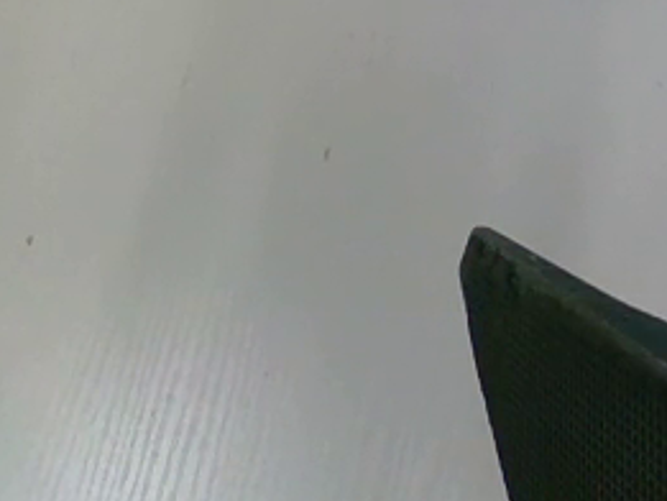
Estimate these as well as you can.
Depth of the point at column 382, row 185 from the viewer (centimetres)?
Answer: 36.7 cm
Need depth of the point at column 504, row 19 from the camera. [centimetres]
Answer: 37.4 cm
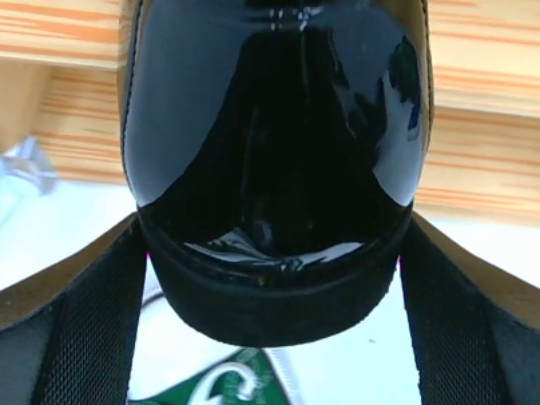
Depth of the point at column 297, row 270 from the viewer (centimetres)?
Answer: 11.5 cm
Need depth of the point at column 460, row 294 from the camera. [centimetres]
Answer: 9.2 cm
